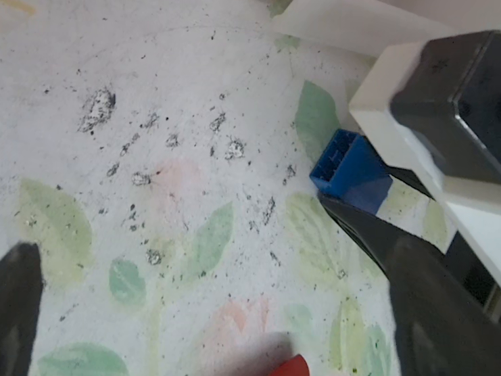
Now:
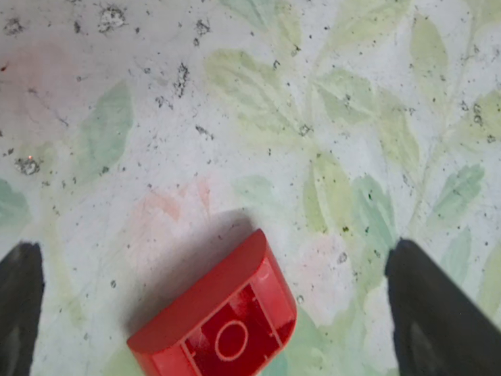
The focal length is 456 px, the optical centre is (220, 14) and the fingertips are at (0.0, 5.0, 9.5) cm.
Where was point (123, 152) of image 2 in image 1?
[218, 261]
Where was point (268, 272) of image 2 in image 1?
out of view
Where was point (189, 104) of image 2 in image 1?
[270, 232]
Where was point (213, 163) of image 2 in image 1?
[276, 287]
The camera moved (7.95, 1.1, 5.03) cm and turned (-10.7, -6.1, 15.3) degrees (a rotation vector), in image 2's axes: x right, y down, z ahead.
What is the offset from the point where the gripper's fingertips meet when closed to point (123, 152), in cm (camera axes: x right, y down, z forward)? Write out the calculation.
In image 1: (218, 261)
Lens distortion: small
With the camera's turn undone = (218, 261) rotated by (10.7, 6.1, -15.3) degrees = (315, 149)
Shift in x = 315 - 123 = 192 px
Pixels from centre = 315 - 220 = 95 px
Depth = (focal length * move right - pixels from centre * move ahead) / shift = (456 * 7.95 - 95 * 5.03) / 192 = (3625.2 - 477.85) / 192 = 3147.35 / 192 = 16.4 cm
Right of the camera: about -3.5 cm
Down from the camera: about 4.7 cm
From the fingertips = (right, down, depth) - fingertips = (-3.5, 4.7, 16.4) - (0.0, 5.0, 9.5) = (-3.5, -0.3, 6.9) cm
Is that point where the fingertips would close? no
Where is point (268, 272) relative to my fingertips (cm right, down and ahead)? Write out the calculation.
In image 1: out of view, so can't triangulate
Depth by eye: about 17.0 cm
Right of the camera: about 1.8 cm
Down from the camera: about 9.0 cm
From the fingertips = (right, down, depth) - fingertips = (1.8, 9.0, 17.0) - (0.0, 5.0, 9.5) = (1.8, 4.0, 7.5) cm
Is that point where the fingertips would close? no
